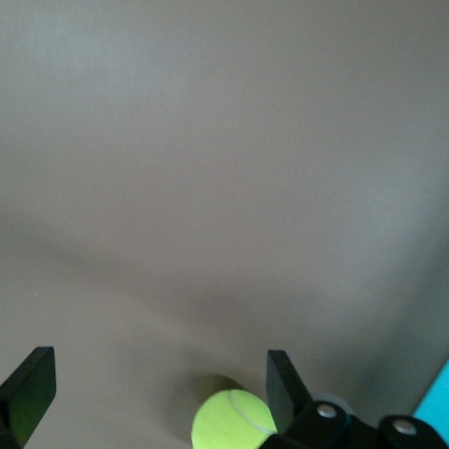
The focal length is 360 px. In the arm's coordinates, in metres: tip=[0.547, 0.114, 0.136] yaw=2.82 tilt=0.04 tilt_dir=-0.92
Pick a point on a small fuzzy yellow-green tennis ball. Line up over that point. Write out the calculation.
Small fuzzy yellow-green tennis ball: at (234, 420)
Going straight down, the gripper lands at: (177, 283)
Error right in the image ≈ 0.043 m
Error up in the image ≈ -0.102 m
Image right, in the arm's axes = (cos(yaw), sin(yaw)) = (cos(2.82), sin(2.82)) = (-0.949, 0.316)
Image up, in the arm's axes = (-sin(yaw), cos(yaw)) = (-0.316, -0.949)
Move = error right · image right + error up · image up = 0.043 · (-0.949, 0.316) + (-0.102) · (-0.316, -0.949) = (-0.009, 0.110) m
New position = tip + move = (0.547, 0.114) + (-0.009, 0.110) = (0.538, 0.224) m
Length of the move = √((-0.009)² + 0.110²) = 0.110 m
Lined up before the move (within 0.02 m)? 0.110 ≥ 0.02, so no
